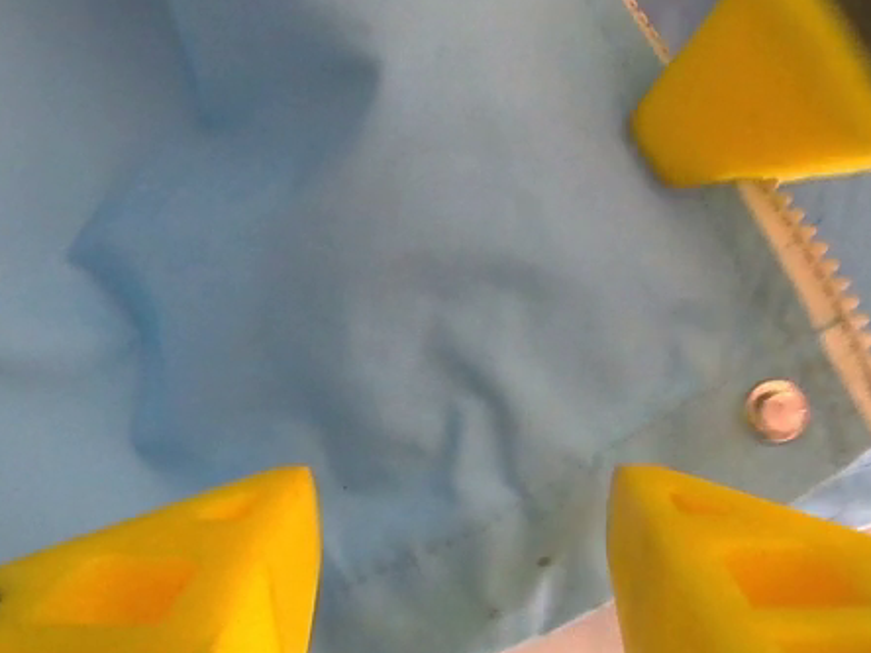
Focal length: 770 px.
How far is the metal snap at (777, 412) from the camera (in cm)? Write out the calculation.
True span ≈ 1.1 cm
Opposite edges: (777, 379), (777, 444)
Span in the image = 444 - 379 = 65 px
Depth = focal length · true span / span in the image = 770 · 1.1 / 65 = 13.0 cm
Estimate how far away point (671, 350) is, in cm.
13.8
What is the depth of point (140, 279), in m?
0.16
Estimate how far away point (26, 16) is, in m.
0.17
